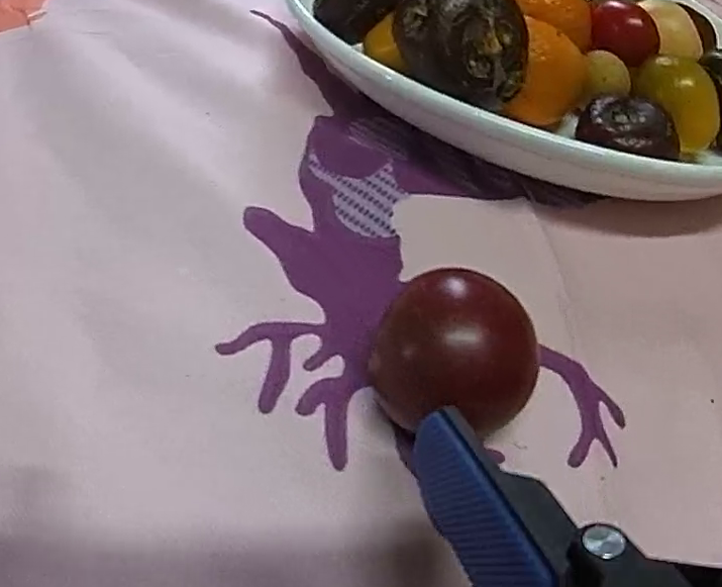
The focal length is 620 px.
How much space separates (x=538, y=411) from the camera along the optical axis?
16.0cm

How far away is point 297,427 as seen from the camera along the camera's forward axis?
0.150 meters

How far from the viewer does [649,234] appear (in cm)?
21.1

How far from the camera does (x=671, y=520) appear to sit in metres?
0.143

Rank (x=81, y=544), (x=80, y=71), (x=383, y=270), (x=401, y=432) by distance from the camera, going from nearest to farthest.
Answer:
(x=81, y=544) < (x=401, y=432) < (x=383, y=270) < (x=80, y=71)

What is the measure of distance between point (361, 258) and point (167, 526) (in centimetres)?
9.5

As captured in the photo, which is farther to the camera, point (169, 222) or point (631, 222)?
point (631, 222)

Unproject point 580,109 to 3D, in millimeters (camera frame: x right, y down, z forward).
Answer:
(90, -69, 230)

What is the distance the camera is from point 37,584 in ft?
0.370

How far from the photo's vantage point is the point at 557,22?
9.08 inches

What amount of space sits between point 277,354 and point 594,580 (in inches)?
4.14

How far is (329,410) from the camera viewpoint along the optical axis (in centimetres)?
15.4

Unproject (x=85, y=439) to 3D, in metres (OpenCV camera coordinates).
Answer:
(-0.065, 0.037, 0.138)

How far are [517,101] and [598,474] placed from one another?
13.2 centimetres

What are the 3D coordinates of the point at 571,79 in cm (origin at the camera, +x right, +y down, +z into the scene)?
(8.2, -7.6, 21.4)

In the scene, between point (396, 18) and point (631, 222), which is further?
point (631, 222)

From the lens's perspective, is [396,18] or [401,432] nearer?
[401,432]

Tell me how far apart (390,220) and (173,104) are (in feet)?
0.330

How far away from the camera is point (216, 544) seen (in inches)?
5.05

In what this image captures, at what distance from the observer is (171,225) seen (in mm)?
186

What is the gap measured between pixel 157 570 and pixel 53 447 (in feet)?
0.135

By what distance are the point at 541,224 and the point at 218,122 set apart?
123mm

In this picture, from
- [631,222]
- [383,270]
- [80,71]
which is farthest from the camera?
[80,71]
